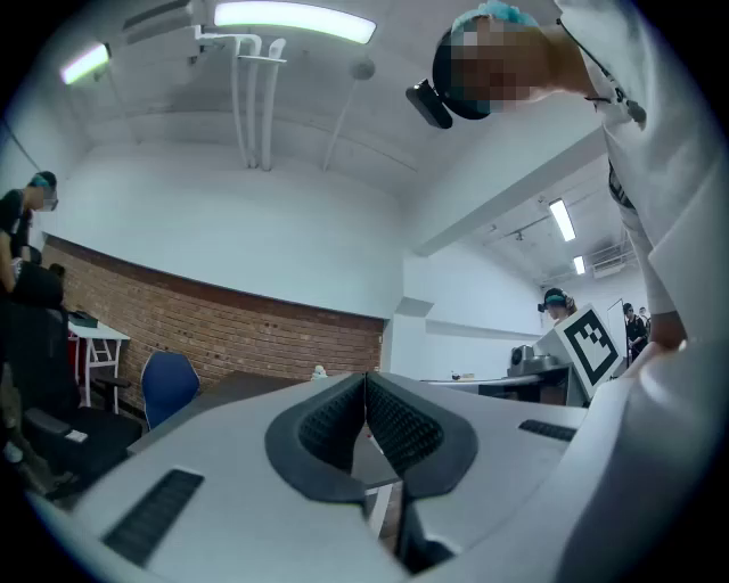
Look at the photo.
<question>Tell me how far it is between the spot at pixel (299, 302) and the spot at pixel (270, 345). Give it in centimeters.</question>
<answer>50.3 cm</answer>
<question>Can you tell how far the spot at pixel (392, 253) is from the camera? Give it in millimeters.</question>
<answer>2099 mm</answer>
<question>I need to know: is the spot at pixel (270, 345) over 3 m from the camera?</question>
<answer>no</answer>
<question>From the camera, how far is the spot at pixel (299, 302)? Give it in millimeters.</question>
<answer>1553 mm</answer>
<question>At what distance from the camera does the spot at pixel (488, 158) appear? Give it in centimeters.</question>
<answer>106.5 cm</answer>
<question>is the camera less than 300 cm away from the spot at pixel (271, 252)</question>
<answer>yes</answer>
